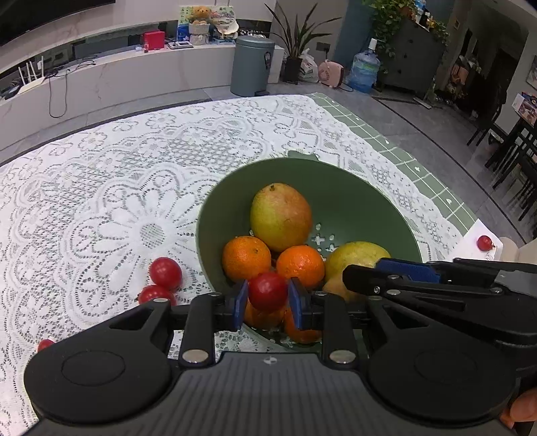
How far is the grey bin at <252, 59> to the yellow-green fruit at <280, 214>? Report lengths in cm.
Approx. 148.2 centimeters
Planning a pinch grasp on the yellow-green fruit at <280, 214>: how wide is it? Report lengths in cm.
Approx. 6.0 centimeters
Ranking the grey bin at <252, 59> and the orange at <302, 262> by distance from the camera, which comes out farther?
The grey bin
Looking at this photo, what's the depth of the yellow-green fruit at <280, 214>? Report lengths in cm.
Approx. 23.2 centimeters
